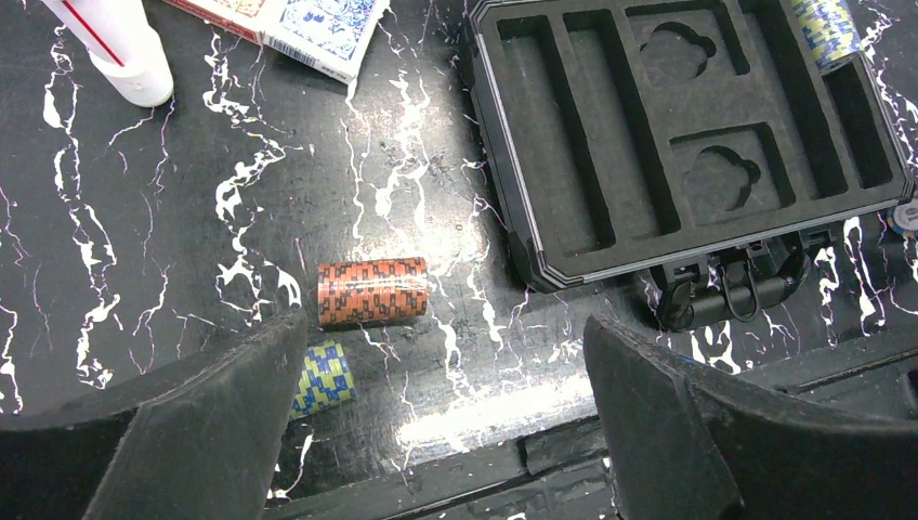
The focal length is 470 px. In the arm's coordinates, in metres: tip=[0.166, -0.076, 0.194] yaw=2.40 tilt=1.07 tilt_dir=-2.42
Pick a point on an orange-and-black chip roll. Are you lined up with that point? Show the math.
Orange-and-black chip roll: pixel (374, 293)
Going straight down, the gripper lands at: (393, 336)
Error right in the image ≈ -0.017 m
Error up in the image ≈ 0.025 m
Image right, in the arm's axes = (cos(yaw), sin(yaw)) = (cos(2.40), sin(2.40)) = (-0.737, 0.675)
Image up, in the arm's axes = (-sin(yaw), cos(yaw)) = (-0.675, -0.737)
Move = error right * image right + error up * image up = -0.017 * (-0.737, 0.675) + 0.025 * (-0.675, -0.737) = (-0.004, -0.030) m
Target = tip + move = (0.166, -0.076) + (-0.004, -0.030) = (0.162, -0.106) m
Distance to move = sqrt((-0.004)^2 + (-0.030)^2) = 0.030 m
Lined up (within 0.02 m)? 0.030 >= 0.02, so no
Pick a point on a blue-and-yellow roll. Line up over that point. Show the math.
Blue-and-yellow roll: pixel (323, 378)
Going straight down, the gripper lands at: (393, 336)
Error right in the image ≈ -0.044 m
Error up in the image ≈ -0.026 m
Image right, in the arm's axes = (cos(yaw), sin(yaw)) = (cos(2.40), sin(2.40)) = (-0.737, 0.675)
Image up, in the arm's axes = (-sin(yaw), cos(yaw)) = (-0.675, -0.737)
Move = error right * image right + error up * image up = -0.044 * (-0.737, 0.675) + (-0.026) * (-0.675, -0.737) = (0.050, -0.011) m
Target = tip + move = (0.166, -0.076) + (0.050, -0.011) = (0.216, -0.087) m
Distance to move = sqrt(0.050^2 + (-0.011)^2) = 0.051 m
Lined up already (within 0.02 m)? 0.051 >= 0.02, so no
